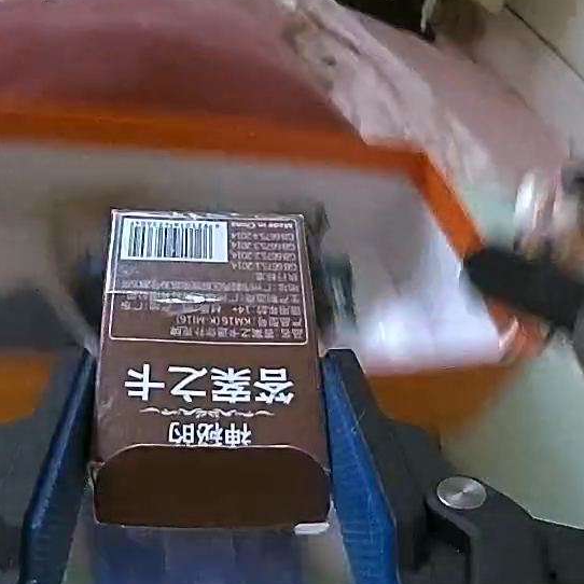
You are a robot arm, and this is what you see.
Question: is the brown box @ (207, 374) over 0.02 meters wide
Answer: Yes.

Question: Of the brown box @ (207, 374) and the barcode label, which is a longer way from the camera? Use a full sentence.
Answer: Of the brown box @ (207, 374) and the barcode label, the one with the larger depth is the barcode label.

